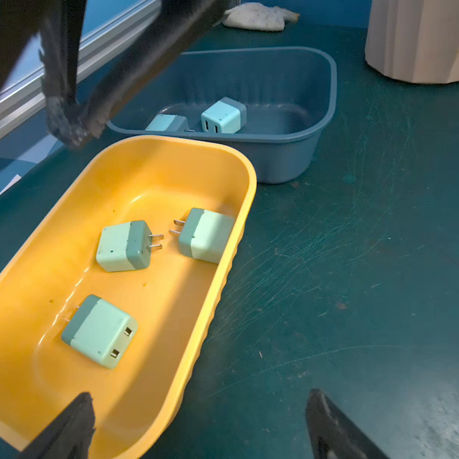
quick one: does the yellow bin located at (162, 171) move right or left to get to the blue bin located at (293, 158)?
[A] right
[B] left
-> A
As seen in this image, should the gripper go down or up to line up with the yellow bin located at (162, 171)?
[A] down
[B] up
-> B
